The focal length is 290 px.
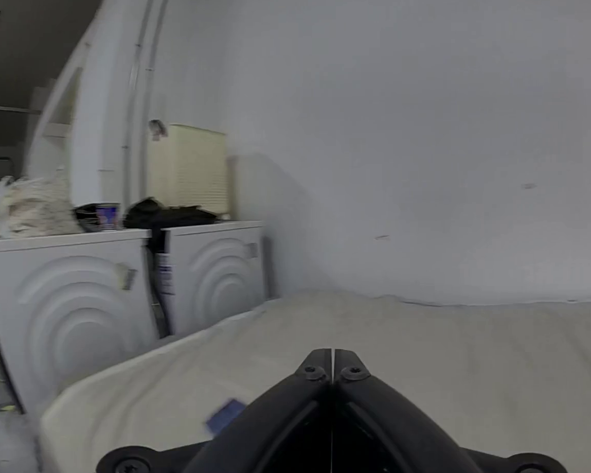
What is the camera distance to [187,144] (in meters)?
1.363

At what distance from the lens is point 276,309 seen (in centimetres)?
110.4

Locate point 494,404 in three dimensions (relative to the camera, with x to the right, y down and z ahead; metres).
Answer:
(0.349, 0.318, 0.396)

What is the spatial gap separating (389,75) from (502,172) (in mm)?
681

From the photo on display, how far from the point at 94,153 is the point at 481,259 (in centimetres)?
214.9

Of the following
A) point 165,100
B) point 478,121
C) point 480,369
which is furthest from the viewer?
point 165,100

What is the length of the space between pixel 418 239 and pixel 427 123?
1.680ft

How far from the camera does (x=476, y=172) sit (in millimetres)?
1017

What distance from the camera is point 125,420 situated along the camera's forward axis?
1.429 feet

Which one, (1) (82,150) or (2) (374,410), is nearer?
(2) (374,410)

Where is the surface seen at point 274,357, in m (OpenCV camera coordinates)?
(-0.058, 0.309, 0.711)

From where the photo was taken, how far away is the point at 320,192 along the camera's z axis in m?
1.439

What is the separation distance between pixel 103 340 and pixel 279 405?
979mm

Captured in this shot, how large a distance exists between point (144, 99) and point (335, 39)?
133.8 centimetres

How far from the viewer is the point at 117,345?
2.703 ft

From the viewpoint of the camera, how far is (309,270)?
4.948 ft

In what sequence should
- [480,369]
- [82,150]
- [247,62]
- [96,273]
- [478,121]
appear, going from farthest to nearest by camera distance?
[247,62]
[82,150]
[478,121]
[96,273]
[480,369]

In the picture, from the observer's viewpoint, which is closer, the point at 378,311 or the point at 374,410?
the point at 374,410

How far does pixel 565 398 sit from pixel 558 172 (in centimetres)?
92.2

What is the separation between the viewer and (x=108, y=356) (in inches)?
30.99

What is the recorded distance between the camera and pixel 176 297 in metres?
1.042

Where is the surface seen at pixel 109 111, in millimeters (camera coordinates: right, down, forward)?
(-1220, -766, 1550)
